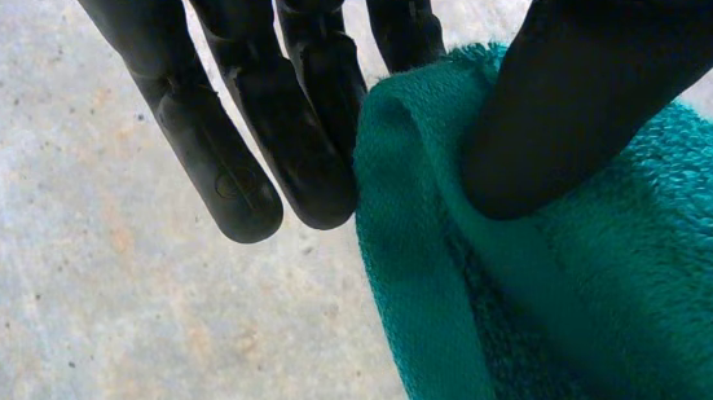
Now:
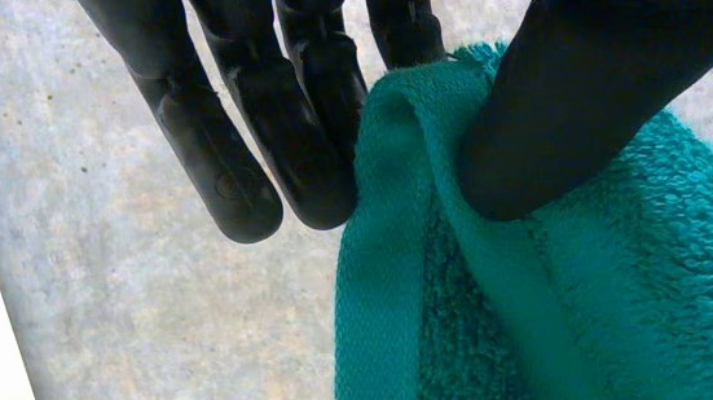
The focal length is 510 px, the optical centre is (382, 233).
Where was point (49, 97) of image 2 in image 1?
[37, 297]
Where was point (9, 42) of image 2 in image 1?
[0, 248]
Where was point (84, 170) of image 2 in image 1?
[72, 364]
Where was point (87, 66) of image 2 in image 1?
[74, 262]
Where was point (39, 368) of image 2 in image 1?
out of view
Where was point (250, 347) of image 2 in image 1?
out of view
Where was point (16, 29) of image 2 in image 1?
[6, 235]
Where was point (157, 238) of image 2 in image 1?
out of view
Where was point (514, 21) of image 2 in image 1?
hidden
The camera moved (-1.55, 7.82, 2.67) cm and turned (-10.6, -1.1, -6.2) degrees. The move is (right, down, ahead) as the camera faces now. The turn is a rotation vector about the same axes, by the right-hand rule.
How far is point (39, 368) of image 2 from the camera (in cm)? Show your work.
Same point in image 1: out of view, so can't triangulate
Depth by eye ≈ 58.2 cm
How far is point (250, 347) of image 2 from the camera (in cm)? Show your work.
Same point in image 1: out of view, so can't triangulate
Depth by eye ≈ 61.4 cm
